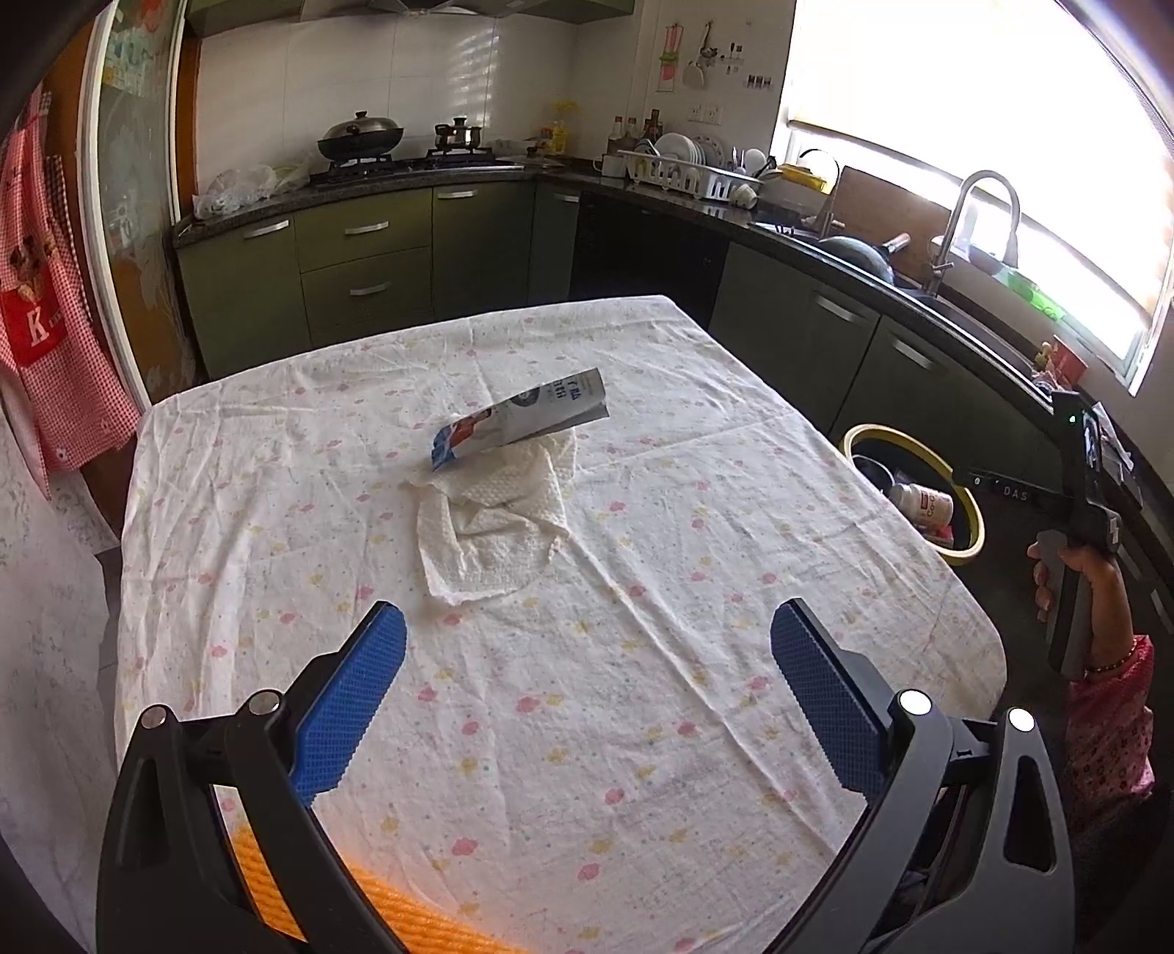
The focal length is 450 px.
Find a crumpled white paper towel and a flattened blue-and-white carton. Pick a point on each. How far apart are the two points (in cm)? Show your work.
Crumpled white paper towel: pixel (500, 529), depth ≈ 26.8 cm
Flattened blue-and-white carton: pixel (529, 423), depth ≈ 29.2 cm
Offset across the image ≈ 6.9 cm
Depth offset = 29.2 - 26.8 = 2.4 cm
Distance = √(offset across the image² + depth offset²) = √(6.9² + 2.4²) = 7.3 cm
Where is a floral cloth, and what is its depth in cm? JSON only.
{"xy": [588, 734], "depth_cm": 18.8}
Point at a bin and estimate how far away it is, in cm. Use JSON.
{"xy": [859, 441], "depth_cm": 50.8}
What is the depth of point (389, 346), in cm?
38.0
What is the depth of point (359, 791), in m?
0.149
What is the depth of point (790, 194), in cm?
115.5
